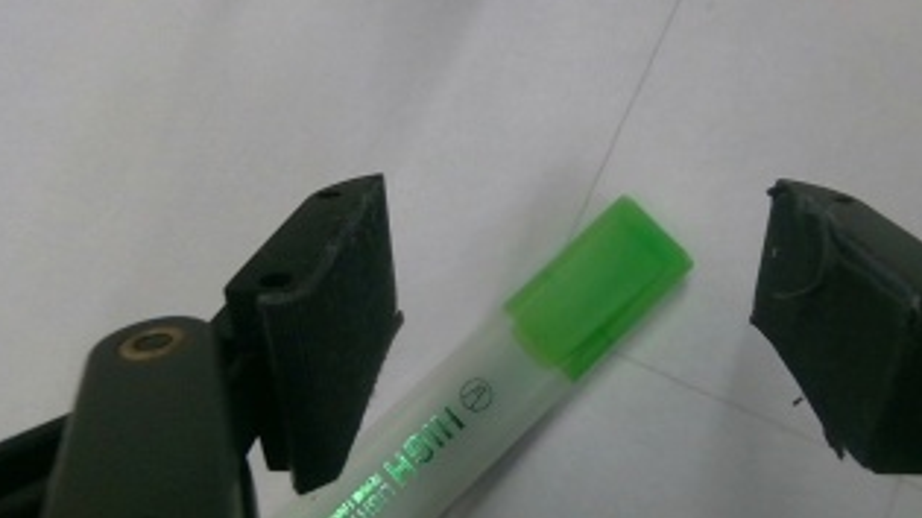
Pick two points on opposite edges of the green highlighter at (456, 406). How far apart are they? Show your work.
Real span ≈ 2.5 cm
Edges: (427, 375), (504, 456)
Span in the image = √((504 − 427)² + (456 − 375)²) = 112 px
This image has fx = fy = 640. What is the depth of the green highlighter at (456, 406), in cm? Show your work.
Depth = focal length × real span / span in the image = 640 × 2.5 / 112 = 14.3 cm
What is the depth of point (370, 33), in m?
0.168
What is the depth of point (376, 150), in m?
0.163
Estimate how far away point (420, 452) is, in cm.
13.6
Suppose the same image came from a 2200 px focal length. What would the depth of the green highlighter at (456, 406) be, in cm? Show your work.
Depth = focal length × real span / span in the image = 2200 × 2.5 / 112 = 49.1 cm
